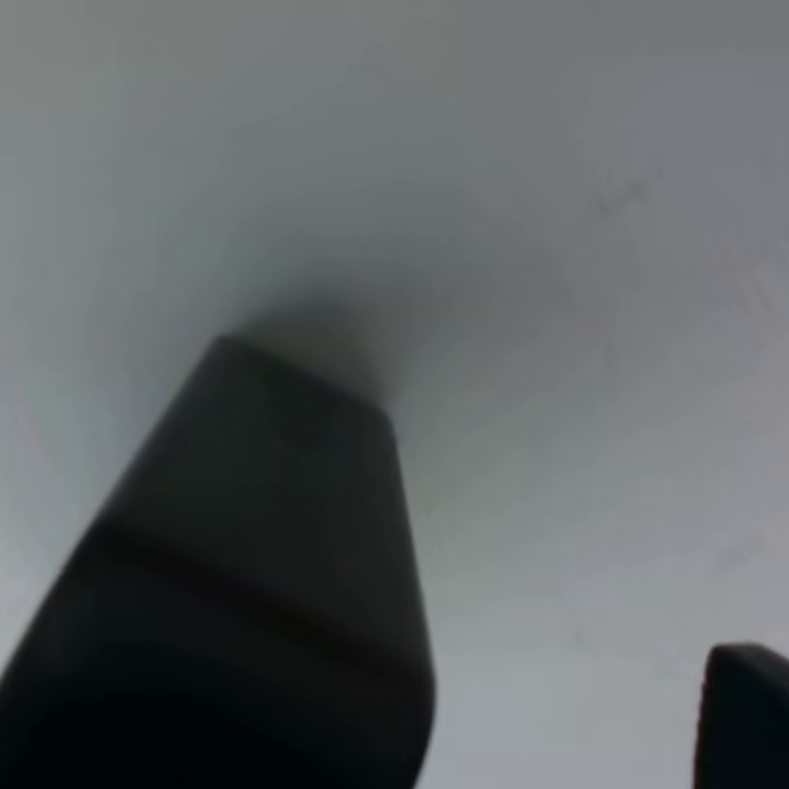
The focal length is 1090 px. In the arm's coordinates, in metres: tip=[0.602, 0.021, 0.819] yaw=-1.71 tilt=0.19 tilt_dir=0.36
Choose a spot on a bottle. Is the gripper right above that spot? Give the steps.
Bottle: pixel (250, 592)
Spot straight below the gripper: (258, 705)
Offset right in the image ≈ 0.000 m
Offset up in the image ≈ 0.023 m
Image right, in the arm's axes = (cos(yaw), sin(yaw)) = (cos(-1.71), sin(-1.71)) = (-0.139, -0.990)
Image up, in the arm's axes = (-sin(yaw), cos(yaw)) = (0.990, -0.139)
Move = offset right · image right + offset up · image up = 0.000 · (-0.139, -0.990) + 0.023 · (0.990, -0.139) = (0.023, -0.003) m
Target = tip + move = (0.602, 0.021) + (0.023, -0.003) = (0.625, 0.018) m
Distance to move = √(0.023² + (-0.003)²) = 0.023 m
Lined up (within 0.02 m)? 0.023 ≥ 0.02, so no
